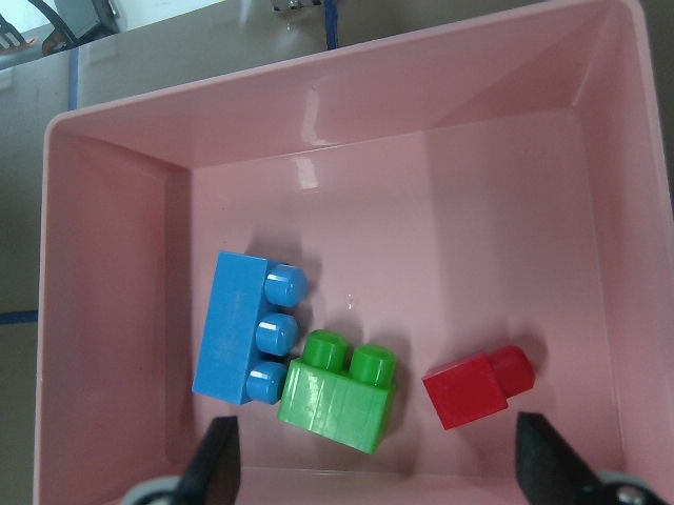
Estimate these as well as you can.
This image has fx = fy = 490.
* **viewer distance to the spot at pixel [319, 295]:** 0.336 m
* **camera depth of the spot at pixel [464, 242]:** 0.309 m
* **the spot at pixel [155, 27] camera depth:** 0.410 m
* **straight-line distance the spot at pixel [464, 242] to the spot at pixel [319, 295]:** 0.103 m
